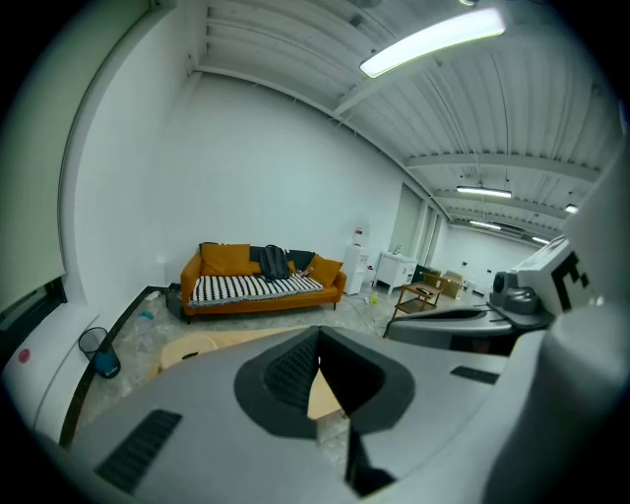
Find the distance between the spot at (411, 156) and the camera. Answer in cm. 229.3
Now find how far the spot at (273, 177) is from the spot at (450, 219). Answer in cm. 614.4
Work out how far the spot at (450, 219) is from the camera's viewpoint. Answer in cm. 432.0
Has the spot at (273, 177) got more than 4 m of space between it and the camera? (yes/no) No.
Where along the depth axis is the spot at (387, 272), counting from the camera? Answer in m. 2.819
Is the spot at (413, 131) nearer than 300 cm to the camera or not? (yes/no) Yes.
